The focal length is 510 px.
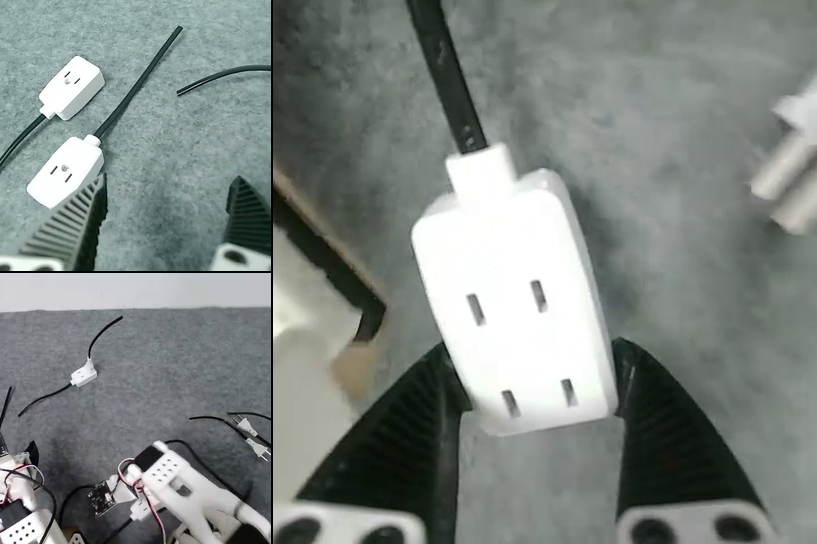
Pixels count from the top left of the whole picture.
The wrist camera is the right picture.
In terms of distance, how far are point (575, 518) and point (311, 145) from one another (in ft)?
0.513

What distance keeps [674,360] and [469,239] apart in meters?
0.079

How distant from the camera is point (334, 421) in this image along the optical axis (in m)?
0.139

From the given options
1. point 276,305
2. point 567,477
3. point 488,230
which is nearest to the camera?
point 488,230

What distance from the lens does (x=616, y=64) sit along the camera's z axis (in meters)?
0.108

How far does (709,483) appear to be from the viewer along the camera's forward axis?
8.0 cm

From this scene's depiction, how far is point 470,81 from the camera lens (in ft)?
0.386

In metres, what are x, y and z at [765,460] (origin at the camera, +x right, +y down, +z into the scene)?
(0.070, 0.060, 0.159)

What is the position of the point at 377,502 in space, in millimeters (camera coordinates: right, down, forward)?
(-25, 35, 78)

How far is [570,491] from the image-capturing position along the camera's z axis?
186mm

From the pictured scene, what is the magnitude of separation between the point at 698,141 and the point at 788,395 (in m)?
0.080

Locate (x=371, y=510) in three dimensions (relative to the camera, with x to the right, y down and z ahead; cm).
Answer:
(-2.5, 3.5, 7.6)

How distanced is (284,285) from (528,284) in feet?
0.261

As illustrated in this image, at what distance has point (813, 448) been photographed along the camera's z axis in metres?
0.153

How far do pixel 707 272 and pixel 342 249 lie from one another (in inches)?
4.07

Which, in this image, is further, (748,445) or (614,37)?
(748,445)

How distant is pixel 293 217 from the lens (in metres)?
0.147

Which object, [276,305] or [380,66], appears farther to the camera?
[276,305]

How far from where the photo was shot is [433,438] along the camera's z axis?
0.302 ft

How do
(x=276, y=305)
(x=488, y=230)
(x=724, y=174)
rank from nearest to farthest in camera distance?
1. (x=488, y=230)
2. (x=724, y=174)
3. (x=276, y=305)

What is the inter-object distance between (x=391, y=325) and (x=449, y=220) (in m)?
0.080

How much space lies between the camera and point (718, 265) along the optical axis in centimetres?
12.8

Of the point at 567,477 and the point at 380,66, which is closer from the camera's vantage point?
the point at 380,66
